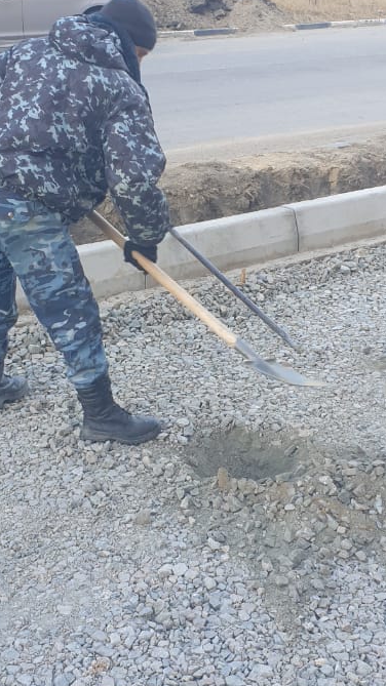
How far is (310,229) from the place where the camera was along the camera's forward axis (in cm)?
588

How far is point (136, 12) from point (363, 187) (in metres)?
3.89

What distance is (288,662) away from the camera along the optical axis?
267 cm

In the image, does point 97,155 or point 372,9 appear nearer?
point 97,155

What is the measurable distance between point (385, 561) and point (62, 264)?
1533 millimetres

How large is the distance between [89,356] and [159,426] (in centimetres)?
41

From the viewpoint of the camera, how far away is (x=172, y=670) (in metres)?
2.64

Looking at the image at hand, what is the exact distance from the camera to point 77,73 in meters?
3.31

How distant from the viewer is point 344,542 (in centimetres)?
316

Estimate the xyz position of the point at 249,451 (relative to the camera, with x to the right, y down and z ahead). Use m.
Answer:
(0.22, 0.42, 3.79)

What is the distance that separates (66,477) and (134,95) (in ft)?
4.52

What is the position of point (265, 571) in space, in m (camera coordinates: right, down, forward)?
(0.22, 0.71, 3.04)

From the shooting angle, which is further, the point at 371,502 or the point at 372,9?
the point at 372,9

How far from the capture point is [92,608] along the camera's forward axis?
9.45ft

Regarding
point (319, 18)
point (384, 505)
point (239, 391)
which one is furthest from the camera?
point (319, 18)

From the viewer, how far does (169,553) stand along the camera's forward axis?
3.13 m

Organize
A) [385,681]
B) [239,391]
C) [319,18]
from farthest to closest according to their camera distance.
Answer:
1. [319,18]
2. [239,391]
3. [385,681]

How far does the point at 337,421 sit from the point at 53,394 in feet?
3.93

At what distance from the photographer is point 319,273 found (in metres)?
5.63

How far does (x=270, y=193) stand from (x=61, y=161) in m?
3.37

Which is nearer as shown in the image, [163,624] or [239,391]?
[163,624]

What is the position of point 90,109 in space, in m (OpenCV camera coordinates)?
(-0.35, -0.79, 3.33)

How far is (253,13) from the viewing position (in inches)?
820
